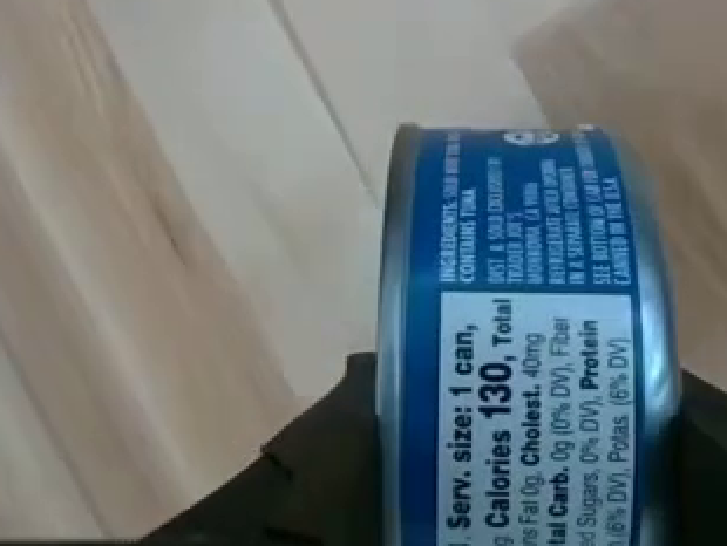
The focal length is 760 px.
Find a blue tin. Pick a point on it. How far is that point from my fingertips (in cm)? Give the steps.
Where the fingertips would meet: at (511, 395), depth ≈ 11.0 cm
Blue tin: at (528, 385), depth ≈ 8.4 cm
Ahead = object depth − fingertip depth = 8.4 − 11.0 = -2.6 cm
Right of the fingertips ≈ 0.0 cm
Down from the fingertips ≈ -0.5 cm
Distance = √(ahead² + right² + down²) = √((-2.6)² + 0.0² + (-0.5)²) = 2.6 cm
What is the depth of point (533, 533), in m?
0.083
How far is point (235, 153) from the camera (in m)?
0.185
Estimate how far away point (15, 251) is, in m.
0.209
